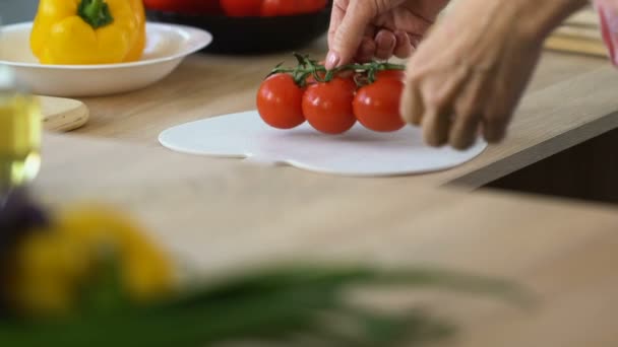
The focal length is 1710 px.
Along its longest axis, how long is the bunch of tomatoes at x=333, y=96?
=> 12 centimeters
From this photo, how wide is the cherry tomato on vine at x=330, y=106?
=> 4 centimeters
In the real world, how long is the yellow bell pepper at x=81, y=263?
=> 8 centimeters
